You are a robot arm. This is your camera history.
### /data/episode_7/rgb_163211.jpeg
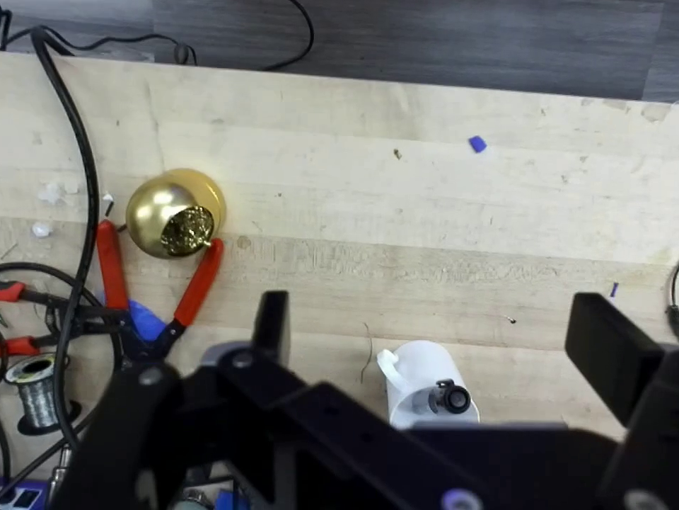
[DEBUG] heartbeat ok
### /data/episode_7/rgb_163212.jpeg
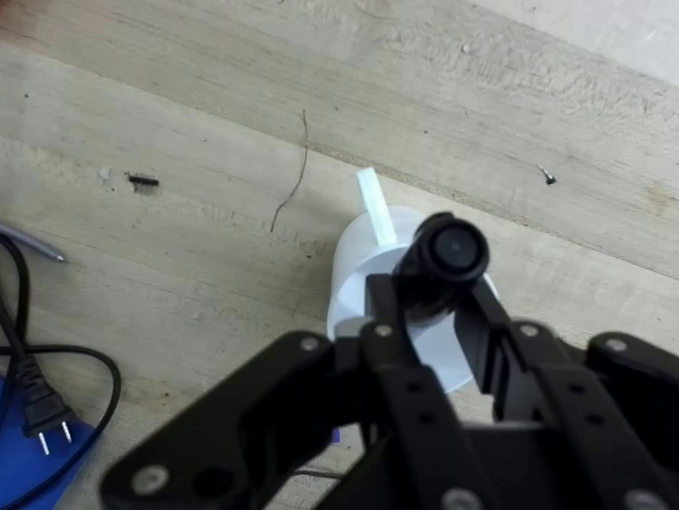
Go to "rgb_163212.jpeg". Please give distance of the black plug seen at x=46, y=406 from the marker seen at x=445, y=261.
10.5in.
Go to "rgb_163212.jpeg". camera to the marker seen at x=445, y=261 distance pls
5.5in.
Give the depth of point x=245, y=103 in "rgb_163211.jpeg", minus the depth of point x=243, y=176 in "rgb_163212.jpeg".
5.7in.
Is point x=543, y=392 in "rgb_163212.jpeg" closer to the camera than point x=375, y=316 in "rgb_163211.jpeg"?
Yes.
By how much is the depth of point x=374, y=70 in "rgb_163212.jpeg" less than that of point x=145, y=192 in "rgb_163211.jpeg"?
5.0in.
